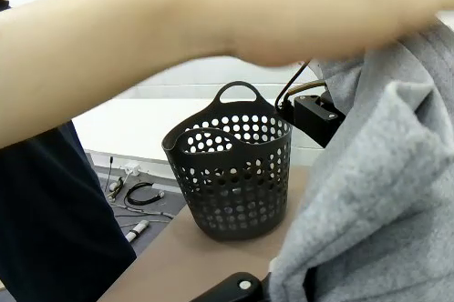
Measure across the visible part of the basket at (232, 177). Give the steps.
Actual size ≈ 28.9 cm
Opposite edges: (193, 115), (281, 220)
Apparent size = √((281 - 193)² + (220 - 115)²) = 137 px
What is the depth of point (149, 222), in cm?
189.6
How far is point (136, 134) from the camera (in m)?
1.180
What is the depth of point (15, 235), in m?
0.382
